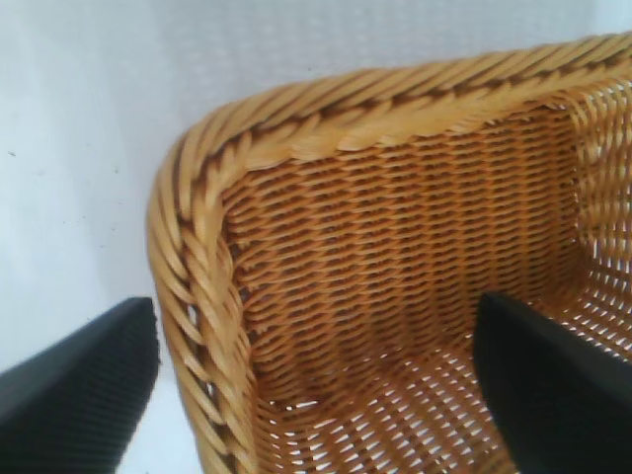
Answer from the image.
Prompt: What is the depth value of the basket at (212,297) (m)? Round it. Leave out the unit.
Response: 0.13

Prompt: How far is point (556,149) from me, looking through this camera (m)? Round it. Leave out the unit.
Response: 0.29

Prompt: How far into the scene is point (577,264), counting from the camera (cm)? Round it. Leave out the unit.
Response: 32

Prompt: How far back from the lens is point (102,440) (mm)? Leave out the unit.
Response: 96

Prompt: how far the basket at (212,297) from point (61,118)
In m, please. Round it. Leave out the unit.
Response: 0.12

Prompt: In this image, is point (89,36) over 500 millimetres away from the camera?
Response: nope

